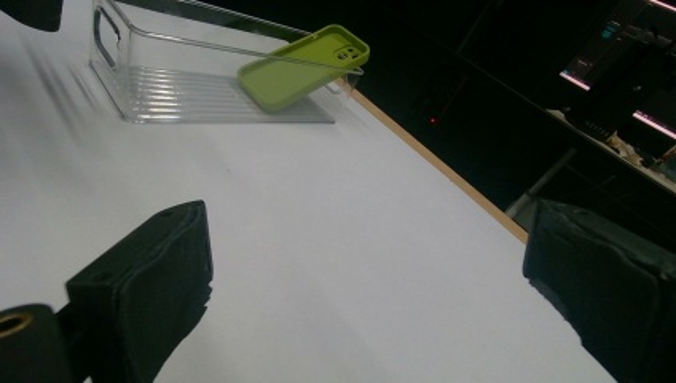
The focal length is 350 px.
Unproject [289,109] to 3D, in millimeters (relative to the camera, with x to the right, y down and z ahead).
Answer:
(-55, -94, 396)

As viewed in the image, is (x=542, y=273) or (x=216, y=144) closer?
(x=542, y=273)

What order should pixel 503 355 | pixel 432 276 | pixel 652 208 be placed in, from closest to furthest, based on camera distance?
pixel 503 355
pixel 432 276
pixel 652 208

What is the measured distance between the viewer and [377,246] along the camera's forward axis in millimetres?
291

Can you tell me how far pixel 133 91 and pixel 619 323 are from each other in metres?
0.32

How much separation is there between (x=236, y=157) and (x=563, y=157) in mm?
1507

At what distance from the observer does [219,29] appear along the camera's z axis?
0.38 m

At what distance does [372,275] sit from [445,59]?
3.579ft

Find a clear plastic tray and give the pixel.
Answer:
(150,94)

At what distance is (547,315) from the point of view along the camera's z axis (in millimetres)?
327

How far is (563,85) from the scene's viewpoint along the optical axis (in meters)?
1.40

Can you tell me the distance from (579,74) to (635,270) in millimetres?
1644

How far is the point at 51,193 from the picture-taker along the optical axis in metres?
0.19

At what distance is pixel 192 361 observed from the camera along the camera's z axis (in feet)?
0.53

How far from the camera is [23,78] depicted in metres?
0.25

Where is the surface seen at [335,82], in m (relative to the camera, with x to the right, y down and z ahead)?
(-0.002, -0.129, 0.411)

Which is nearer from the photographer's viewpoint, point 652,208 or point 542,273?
point 542,273

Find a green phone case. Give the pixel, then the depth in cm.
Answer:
(305,69), 36.4 cm

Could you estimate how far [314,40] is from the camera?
44.0cm
